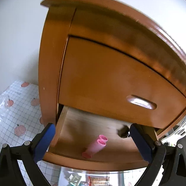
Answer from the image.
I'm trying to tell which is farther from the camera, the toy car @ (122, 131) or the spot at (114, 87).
toy car @ (122, 131)

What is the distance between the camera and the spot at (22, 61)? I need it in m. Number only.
0.465

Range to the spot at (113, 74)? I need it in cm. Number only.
13.9

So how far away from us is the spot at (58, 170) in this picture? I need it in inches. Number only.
9.9

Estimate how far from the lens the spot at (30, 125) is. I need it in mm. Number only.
351

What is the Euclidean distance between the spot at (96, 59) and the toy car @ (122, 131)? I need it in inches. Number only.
11.7

